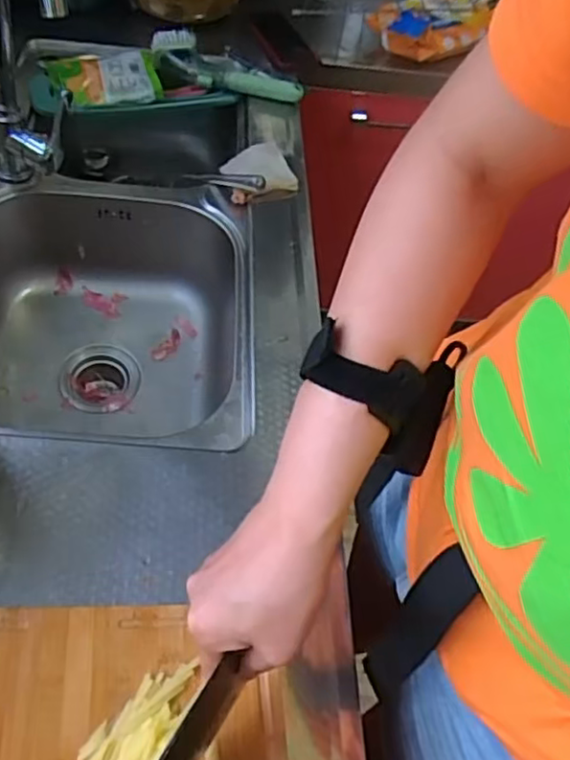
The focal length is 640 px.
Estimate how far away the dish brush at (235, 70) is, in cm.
101.5
